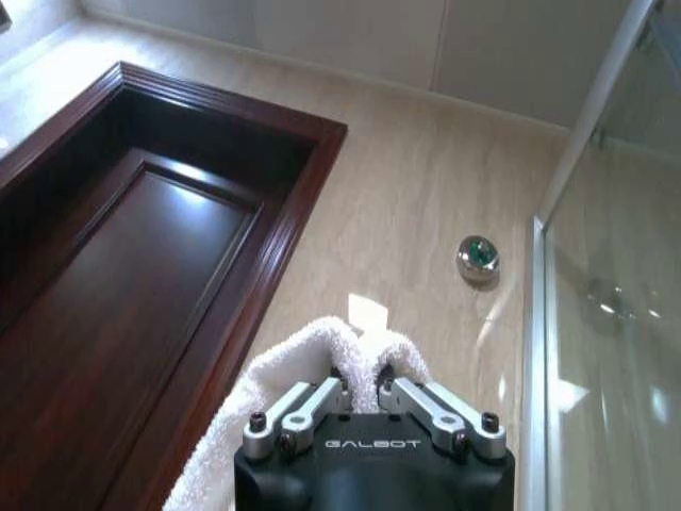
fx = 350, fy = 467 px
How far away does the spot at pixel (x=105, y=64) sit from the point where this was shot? About 123.0 centimetres
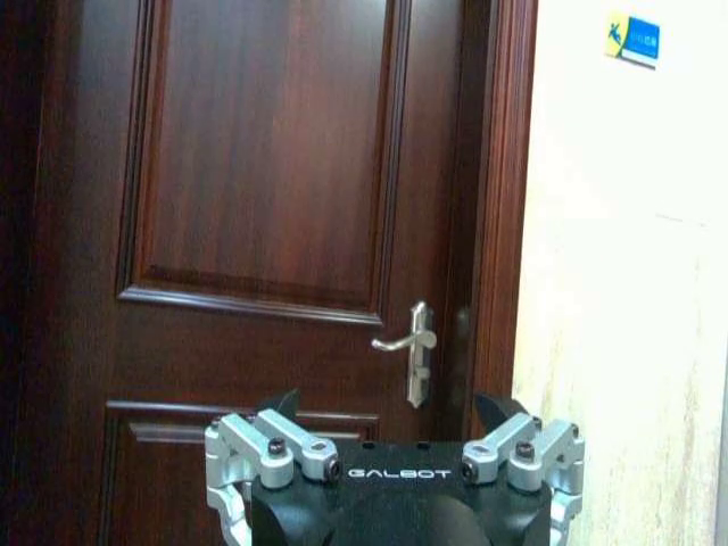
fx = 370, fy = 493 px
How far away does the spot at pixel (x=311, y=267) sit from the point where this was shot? About 64.5 centimetres
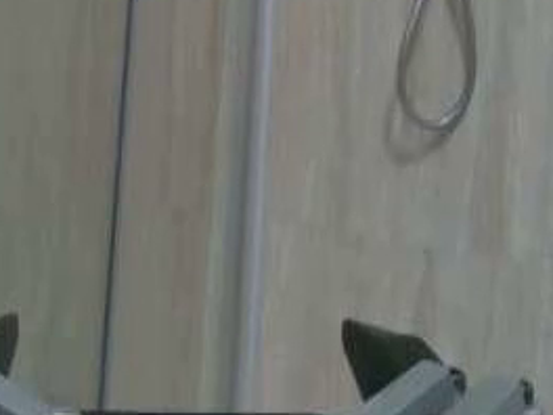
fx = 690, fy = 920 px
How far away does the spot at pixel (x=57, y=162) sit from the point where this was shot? About 89.5 centimetres
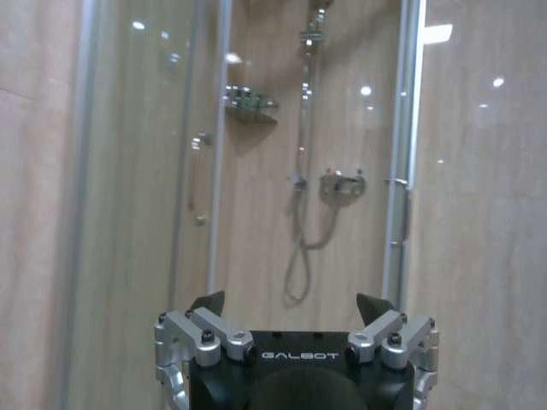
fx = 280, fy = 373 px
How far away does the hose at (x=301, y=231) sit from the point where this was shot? About 131.5 centimetres
